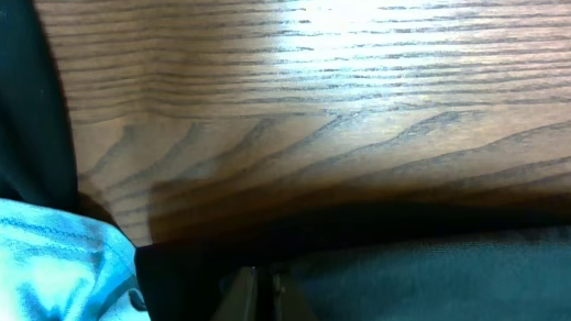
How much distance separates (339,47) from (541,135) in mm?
105

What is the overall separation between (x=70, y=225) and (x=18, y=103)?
0.056 m

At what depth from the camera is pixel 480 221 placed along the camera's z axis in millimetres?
186

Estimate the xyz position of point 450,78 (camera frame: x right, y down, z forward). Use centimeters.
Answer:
(7.2, -3.6, 15.9)

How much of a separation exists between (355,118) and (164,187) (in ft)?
0.313

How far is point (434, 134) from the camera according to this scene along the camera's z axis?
16.8cm

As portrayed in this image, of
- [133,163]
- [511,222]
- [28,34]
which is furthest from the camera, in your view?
[511,222]

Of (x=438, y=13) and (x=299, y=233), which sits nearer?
(x=438, y=13)

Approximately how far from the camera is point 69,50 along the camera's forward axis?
145 mm

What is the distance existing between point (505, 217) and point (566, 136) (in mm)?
47

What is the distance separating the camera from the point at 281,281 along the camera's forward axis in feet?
0.271

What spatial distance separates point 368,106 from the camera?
161mm

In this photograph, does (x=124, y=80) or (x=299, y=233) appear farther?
(x=299, y=233)

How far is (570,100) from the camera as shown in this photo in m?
0.166

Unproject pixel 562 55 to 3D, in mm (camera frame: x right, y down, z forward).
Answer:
(120, -46, 158)

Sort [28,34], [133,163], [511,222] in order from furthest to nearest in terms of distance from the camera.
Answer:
1. [511,222]
2. [133,163]
3. [28,34]

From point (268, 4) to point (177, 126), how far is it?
6.5 centimetres

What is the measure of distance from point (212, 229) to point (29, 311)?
0.090 m

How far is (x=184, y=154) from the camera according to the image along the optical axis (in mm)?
164

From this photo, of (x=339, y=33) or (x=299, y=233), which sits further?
(x=299, y=233)

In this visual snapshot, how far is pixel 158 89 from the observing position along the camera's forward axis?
0.501 ft

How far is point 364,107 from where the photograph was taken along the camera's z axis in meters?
0.161

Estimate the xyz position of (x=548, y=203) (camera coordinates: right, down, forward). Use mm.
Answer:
(132, 22, 184)
